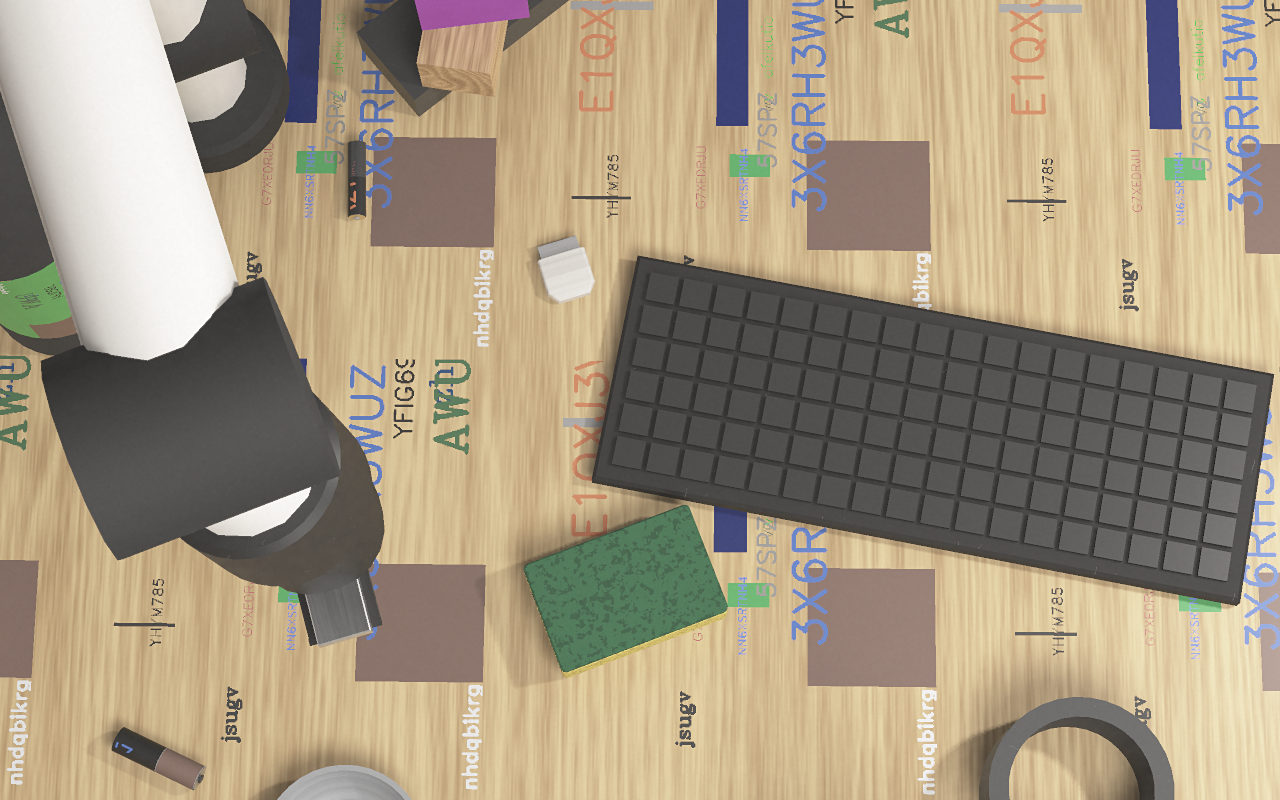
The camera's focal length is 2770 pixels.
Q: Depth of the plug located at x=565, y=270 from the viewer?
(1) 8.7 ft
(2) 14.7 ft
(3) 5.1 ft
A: 3
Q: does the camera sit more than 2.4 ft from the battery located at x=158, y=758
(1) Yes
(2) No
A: 1
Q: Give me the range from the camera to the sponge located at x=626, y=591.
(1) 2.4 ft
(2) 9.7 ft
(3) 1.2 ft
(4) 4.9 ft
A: 4
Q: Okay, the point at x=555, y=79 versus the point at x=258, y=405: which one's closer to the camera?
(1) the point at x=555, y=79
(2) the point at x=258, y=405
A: 2
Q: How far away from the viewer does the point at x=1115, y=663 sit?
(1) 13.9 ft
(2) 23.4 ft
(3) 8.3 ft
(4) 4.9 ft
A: 4
